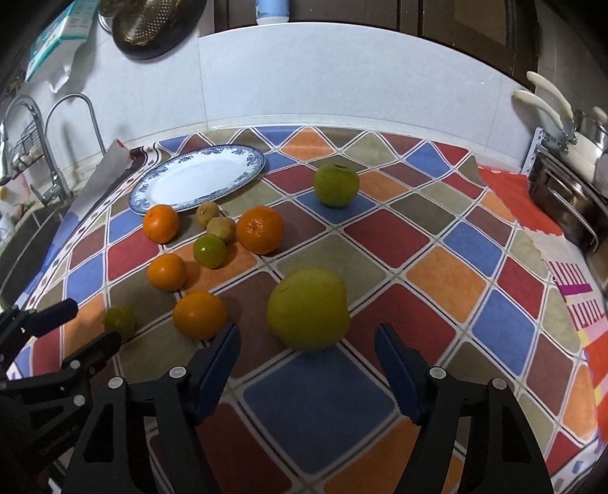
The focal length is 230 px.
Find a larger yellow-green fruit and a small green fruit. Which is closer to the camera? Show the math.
Larger yellow-green fruit: at (309, 316), depth ≈ 11.8 cm
Small green fruit: at (336, 182), depth ≈ 22.5 cm
Depths: 11.8 < 22.5
Answer: larger yellow-green fruit
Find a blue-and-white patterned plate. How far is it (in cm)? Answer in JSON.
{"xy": [201, 175], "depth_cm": 31.4}
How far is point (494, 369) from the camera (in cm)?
12.1
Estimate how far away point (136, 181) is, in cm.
33.4
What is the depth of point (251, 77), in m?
0.31
